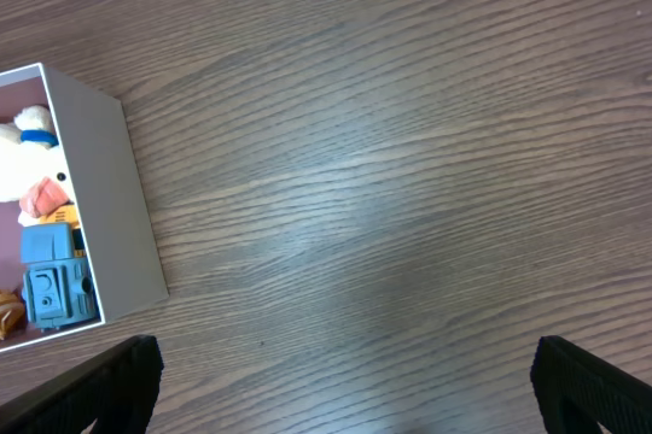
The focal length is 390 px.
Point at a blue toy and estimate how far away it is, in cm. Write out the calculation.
Position in the image: (58, 294)
Edge pixels: (45, 224), (64, 325)
Apparent span = √((64 − 45)² + (325 − 224)²) = 103 px
Actual span ≈ 7.8 cm
Distance from the camera = focal length × actual span / apparent span = 390 × 7.8 / 103 = 29.5 cm
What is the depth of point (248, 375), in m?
0.357
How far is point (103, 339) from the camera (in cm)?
36.4
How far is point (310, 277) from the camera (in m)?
0.355
